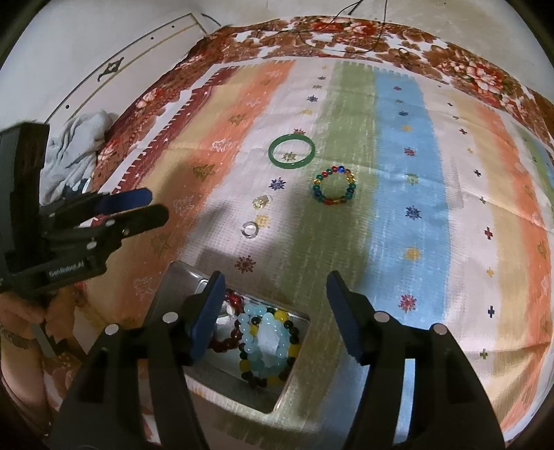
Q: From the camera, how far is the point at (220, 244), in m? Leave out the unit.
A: 0.263
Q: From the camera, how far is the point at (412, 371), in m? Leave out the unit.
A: 0.152
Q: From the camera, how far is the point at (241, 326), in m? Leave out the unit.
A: 0.200
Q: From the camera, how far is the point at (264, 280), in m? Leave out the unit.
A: 0.236
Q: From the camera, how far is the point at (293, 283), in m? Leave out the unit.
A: 0.230
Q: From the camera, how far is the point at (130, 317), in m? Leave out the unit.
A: 0.228
